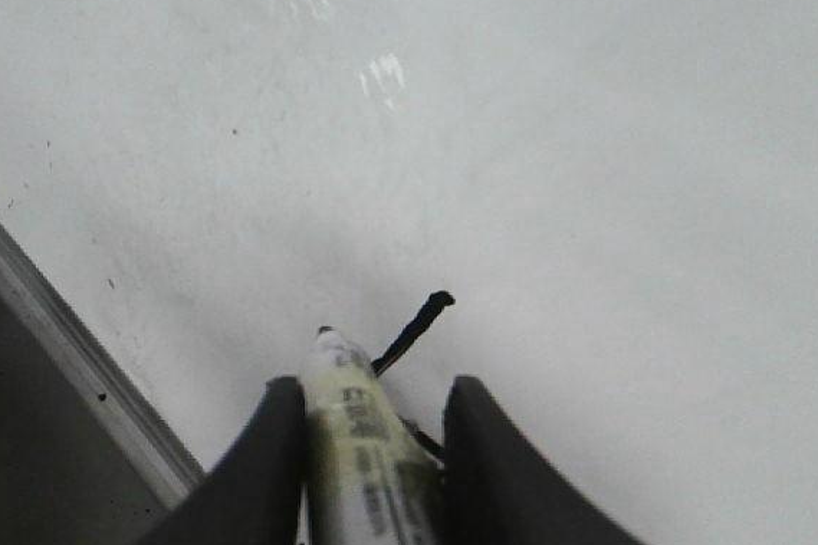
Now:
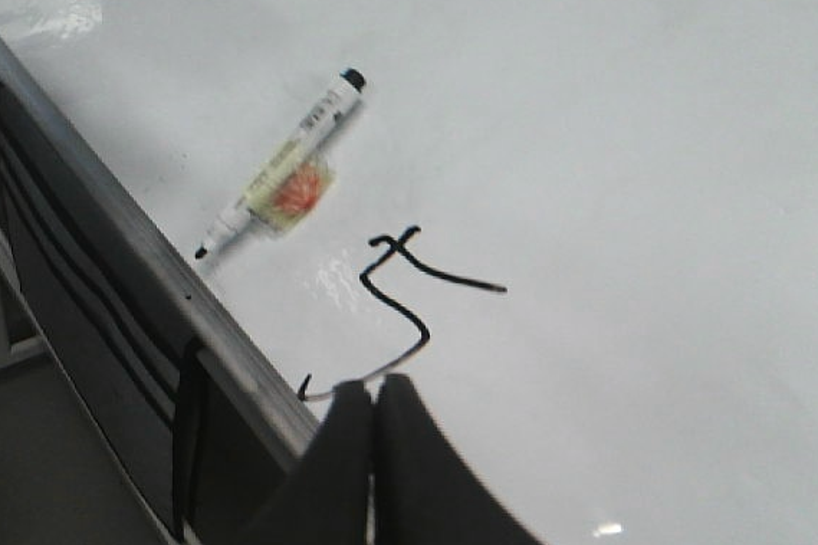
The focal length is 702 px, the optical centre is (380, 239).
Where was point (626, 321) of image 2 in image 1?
out of view
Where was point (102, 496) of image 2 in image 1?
hidden
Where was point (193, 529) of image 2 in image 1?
hidden
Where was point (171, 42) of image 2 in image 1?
out of view
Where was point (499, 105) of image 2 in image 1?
[578, 31]
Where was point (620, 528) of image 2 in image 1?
out of view
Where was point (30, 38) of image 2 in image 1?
out of view
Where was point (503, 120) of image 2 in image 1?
[590, 64]
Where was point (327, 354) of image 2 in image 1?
hidden
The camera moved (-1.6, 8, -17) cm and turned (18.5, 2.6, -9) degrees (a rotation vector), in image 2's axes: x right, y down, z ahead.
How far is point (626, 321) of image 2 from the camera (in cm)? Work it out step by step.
Same point in image 1: out of view, so can't triangulate
Estimated depth: about 29.2 cm
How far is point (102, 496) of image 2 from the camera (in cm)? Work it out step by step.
Same point in image 1: hidden, so can't triangulate
Estimated depth: about 113.8 cm
